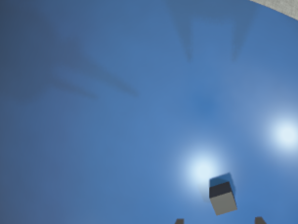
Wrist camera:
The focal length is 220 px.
The camera is separated from the cube at (x=222, y=199) by 24.3 cm.
The cube at (x=222, y=199) and the spot at pixel (x=166, y=2) sit about 25.3 cm from each other.
Along the camera's viewing axis, the spot at pixel (x=69, y=50) is 29.0 cm out.
In the depth comparison of the spot at pixel (x=22, y=7) and the spot at pixel (x=166, y=2), the closer one is the spot at pixel (x=166, y=2).
Seen from the camera, the spot at pixel (x=33, y=2) lies at a depth of 29.3 cm.
The depth of the spot at pixel (x=50, y=151) is 32.6 cm.
From the viewpoint of this photo, the spot at pixel (x=146, y=105) is 27.7 cm away.
